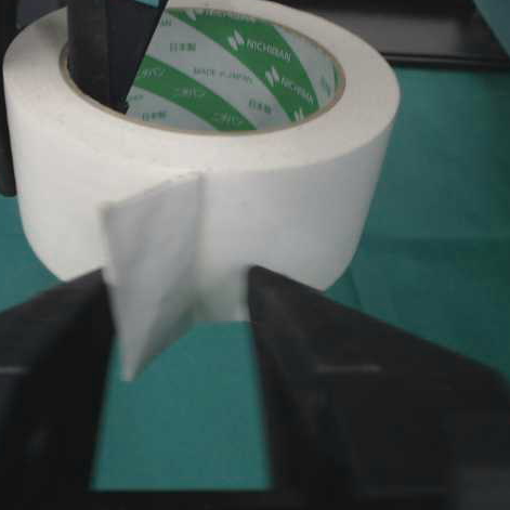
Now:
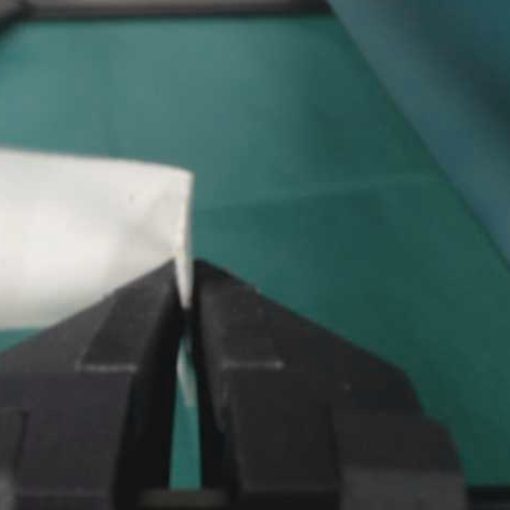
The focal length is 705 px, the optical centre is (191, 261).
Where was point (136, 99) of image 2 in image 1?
hidden
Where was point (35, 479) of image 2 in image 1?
on the gripper
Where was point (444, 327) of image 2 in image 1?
out of view
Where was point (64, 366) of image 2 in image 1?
on the gripper
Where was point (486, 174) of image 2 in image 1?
out of view
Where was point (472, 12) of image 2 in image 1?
out of view
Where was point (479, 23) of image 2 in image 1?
out of view
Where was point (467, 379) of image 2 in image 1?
out of view
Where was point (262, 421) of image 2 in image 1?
on the gripper
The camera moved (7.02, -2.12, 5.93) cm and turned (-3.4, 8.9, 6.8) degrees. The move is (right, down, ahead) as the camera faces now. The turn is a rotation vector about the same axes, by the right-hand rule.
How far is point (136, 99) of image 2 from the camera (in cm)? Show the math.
Same point in image 1: hidden, so can't triangulate
Estimated depth ≈ 49.6 cm
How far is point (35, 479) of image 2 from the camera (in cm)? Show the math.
Same point in image 1: it moves with the camera, so can't triangulate
Estimated depth ≈ 6.3 cm
